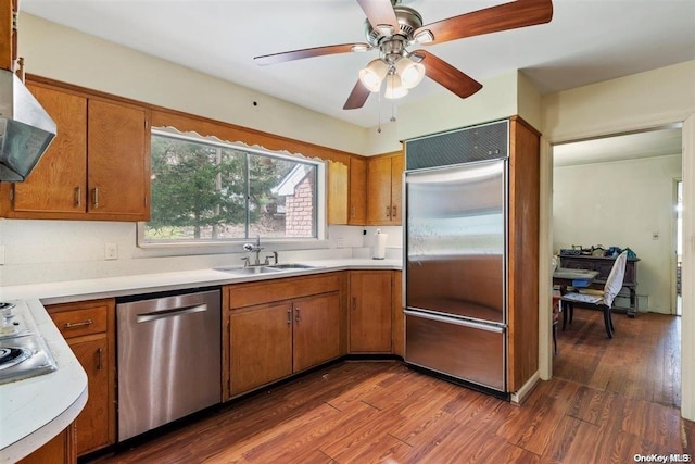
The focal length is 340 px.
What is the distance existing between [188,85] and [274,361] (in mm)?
2194

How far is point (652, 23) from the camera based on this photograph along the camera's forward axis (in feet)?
6.26

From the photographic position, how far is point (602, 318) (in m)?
4.79

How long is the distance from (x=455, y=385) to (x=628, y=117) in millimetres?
2413

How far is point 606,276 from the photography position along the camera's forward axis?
5098 millimetres

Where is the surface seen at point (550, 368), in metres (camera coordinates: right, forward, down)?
(1.73, 2.91, 1.17)

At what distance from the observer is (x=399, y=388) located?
106 inches

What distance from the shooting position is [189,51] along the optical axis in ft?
7.59

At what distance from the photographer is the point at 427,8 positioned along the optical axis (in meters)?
1.79

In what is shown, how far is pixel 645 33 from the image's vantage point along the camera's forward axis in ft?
6.56

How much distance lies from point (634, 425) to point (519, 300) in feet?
3.25

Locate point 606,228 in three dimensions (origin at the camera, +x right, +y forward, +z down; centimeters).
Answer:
(427, 562, -5)

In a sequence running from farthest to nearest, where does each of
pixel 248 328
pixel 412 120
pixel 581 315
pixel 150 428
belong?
pixel 581 315 > pixel 412 120 > pixel 248 328 > pixel 150 428

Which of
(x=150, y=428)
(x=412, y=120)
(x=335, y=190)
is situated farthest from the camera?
(x=335, y=190)

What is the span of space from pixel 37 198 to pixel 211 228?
1.16 meters

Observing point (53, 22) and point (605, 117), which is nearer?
point (53, 22)

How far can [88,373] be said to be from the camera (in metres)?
1.77

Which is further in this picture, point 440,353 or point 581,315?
point 581,315

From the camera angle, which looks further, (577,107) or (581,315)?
(581,315)

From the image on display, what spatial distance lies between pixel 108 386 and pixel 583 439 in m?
2.75

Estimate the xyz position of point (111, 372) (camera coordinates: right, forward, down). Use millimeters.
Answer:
(-1280, 1849, 759)

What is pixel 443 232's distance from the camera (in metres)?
2.77

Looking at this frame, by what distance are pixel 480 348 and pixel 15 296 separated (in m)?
2.90
